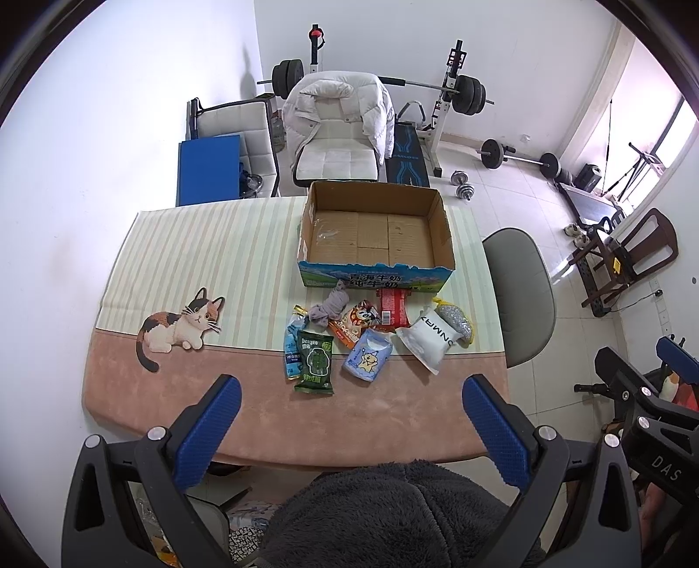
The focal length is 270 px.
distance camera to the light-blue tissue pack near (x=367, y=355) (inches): 21.7
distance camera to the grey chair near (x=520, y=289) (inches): 23.4
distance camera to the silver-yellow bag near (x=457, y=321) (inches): 22.7
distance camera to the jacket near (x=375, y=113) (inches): 47.9
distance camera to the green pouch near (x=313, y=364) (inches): 21.1
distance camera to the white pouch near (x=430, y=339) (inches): 21.2
